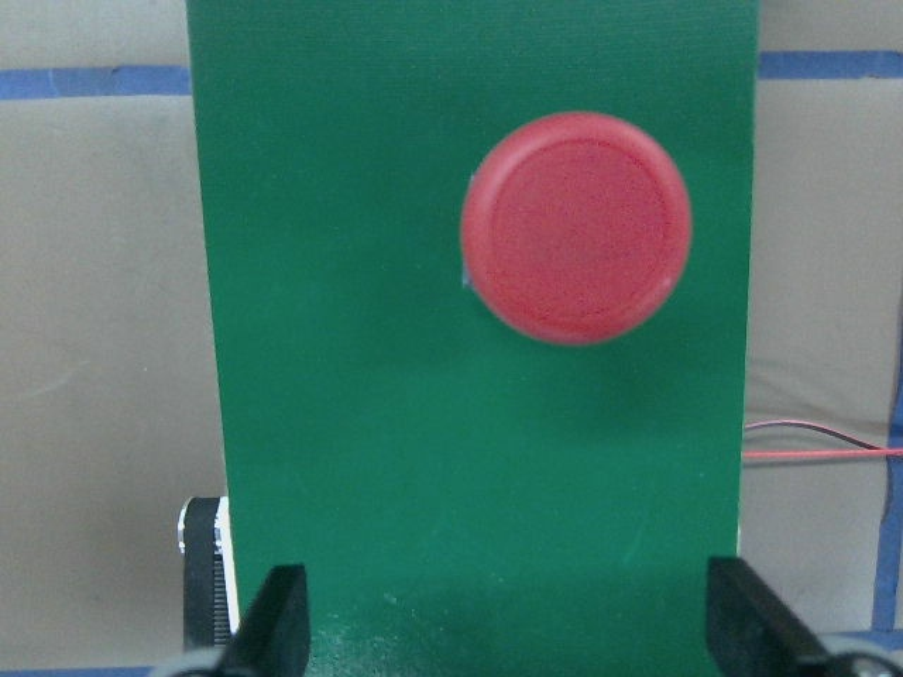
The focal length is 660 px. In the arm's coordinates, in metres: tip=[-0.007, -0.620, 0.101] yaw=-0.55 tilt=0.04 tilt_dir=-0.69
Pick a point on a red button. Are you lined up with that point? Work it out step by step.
Red button: pixel (574, 222)
Where the gripper would land: (489, 520)
Gap right in the image ≈ 0.023 m
Gap up in the image ≈ 0.085 m
Image right, in the arm's axes = (cos(yaw), sin(yaw)) = (cos(-0.55), sin(-0.55)) = (0.853, -0.523)
Image up, in the arm's axes = (-sin(yaw), cos(yaw)) = (0.523, 0.853)
Move = gap right · image right + gap up · image up = 0.023 · (0.853, -0.523) + 0.085 · (0.523, 0.853) = (0.064, 0.060) m
New position = tip + move = (-0.007, -0.620) + (0.064, 0.060) = (0.057, -0.560) m
Distance to move = √(0.064² + 0.060²) = 0.088 m
Lined up (within 0.02 m)? 0.088 ≥ 0.02, so no
